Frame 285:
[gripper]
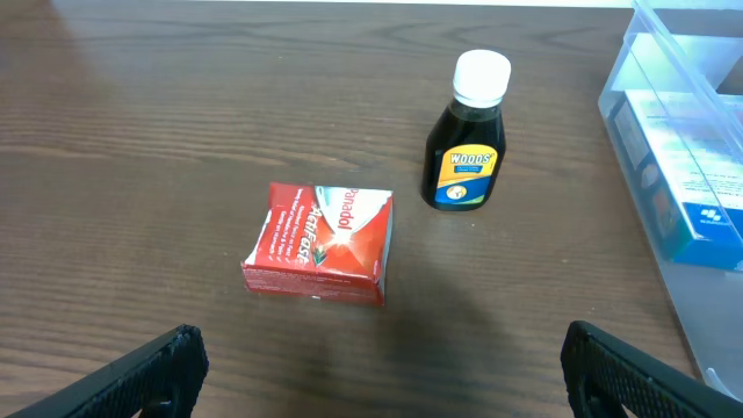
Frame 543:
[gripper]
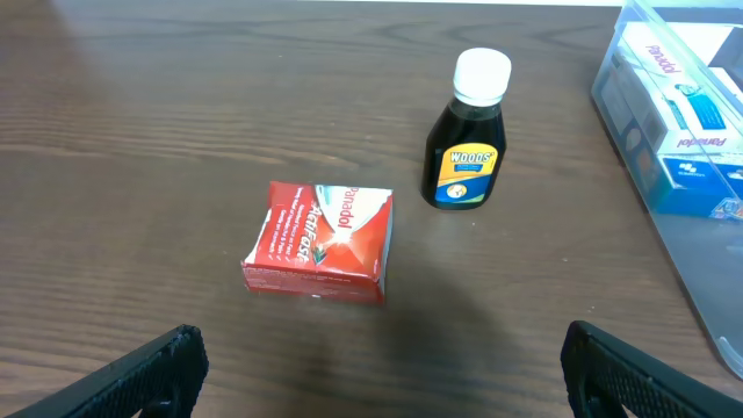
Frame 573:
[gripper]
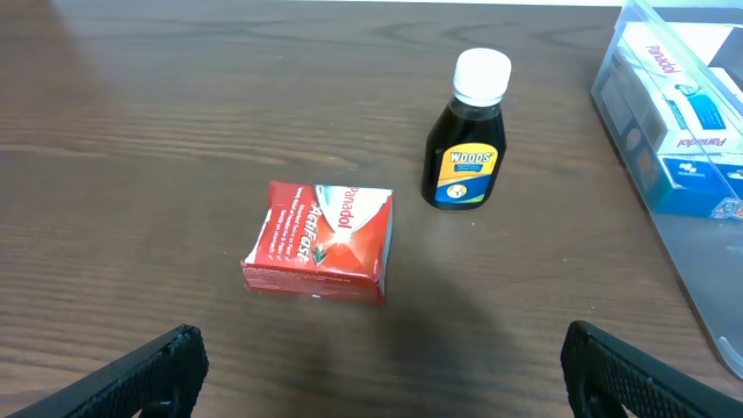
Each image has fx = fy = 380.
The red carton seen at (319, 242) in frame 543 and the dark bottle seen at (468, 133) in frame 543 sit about eleven centimetres from each other.
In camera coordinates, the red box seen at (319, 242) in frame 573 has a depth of twenty-two centimetres.
